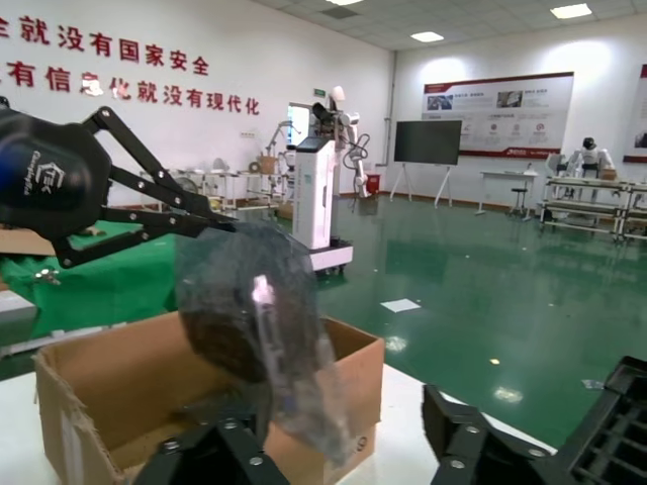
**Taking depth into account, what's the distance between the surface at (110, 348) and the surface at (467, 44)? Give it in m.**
7.98 metres

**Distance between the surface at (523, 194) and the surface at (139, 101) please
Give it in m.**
6.24 metres

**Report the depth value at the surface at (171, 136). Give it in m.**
6.12 metres

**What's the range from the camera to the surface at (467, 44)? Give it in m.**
6.99 metres

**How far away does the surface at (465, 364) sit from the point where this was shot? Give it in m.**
2.15 metres

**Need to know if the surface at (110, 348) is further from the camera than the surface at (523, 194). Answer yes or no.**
no

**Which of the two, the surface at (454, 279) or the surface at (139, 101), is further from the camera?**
the surface at (139, 101)

